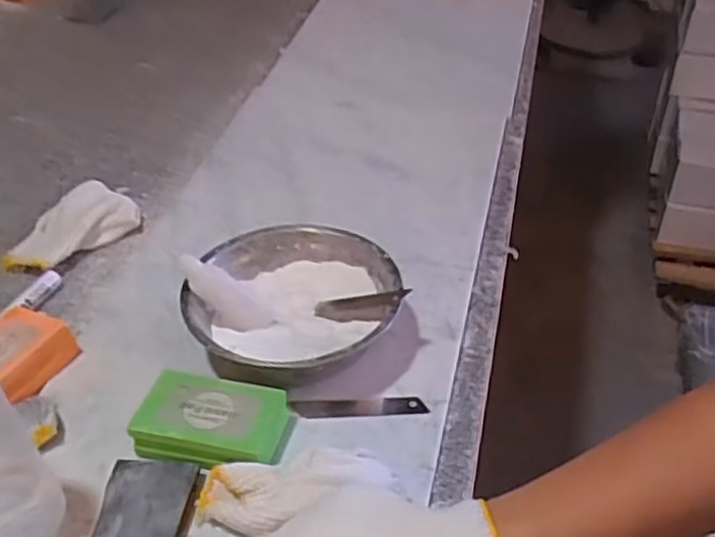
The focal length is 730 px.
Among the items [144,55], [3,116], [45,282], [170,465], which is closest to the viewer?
[170,465]

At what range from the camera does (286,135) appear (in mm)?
851

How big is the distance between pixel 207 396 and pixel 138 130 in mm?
464

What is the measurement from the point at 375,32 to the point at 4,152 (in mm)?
490

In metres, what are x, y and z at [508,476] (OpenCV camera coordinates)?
(0.304, 0.418, 1.397)

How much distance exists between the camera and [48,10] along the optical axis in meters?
1.15

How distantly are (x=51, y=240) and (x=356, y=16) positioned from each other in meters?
0.58

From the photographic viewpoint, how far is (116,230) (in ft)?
2.36

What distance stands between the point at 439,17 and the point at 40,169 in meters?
0.56

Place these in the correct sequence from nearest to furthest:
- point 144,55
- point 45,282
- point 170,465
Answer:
point 170,465 < point 45,282 < point 144,55

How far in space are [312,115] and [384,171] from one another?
0.14 meters

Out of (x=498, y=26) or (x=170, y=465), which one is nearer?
(x=170, y=465)

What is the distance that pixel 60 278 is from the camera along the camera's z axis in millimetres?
674

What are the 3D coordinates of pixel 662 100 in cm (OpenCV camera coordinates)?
(85.1, -44.5, 209.0)

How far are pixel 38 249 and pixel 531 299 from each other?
1.52 metres

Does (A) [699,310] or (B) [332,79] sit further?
(B) [332,79]

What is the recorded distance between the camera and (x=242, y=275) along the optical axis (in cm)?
62.8

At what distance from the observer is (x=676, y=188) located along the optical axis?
168.6cm

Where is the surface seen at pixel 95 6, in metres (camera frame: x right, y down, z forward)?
(-0.350, -0.340, 1.140)

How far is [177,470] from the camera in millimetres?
490

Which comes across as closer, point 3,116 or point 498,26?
point 3,116

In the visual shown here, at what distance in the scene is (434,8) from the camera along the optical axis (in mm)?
1105

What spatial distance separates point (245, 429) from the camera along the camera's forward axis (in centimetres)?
49.2
